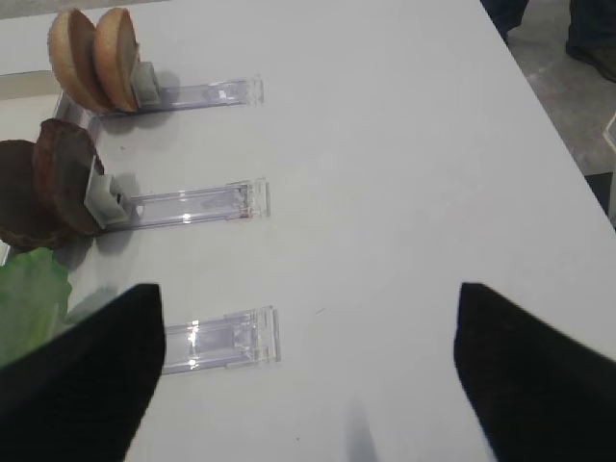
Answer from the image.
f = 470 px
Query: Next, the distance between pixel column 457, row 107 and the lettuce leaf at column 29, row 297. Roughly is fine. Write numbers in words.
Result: Thirty-nine centimetres.
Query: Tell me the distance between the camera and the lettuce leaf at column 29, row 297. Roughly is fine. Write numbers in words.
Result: Twenty-eight centimetres.
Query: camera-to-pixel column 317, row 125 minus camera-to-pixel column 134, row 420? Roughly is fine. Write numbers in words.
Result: Thirty-six centimetres.
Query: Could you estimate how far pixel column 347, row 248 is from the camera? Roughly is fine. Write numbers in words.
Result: Thirty-seven centimetres.
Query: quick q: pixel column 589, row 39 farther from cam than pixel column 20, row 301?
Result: Yes.
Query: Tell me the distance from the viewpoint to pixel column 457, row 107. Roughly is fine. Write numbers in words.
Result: Forty-six centimetres.
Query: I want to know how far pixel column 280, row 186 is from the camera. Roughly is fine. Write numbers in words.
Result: Forty-two centimetres.
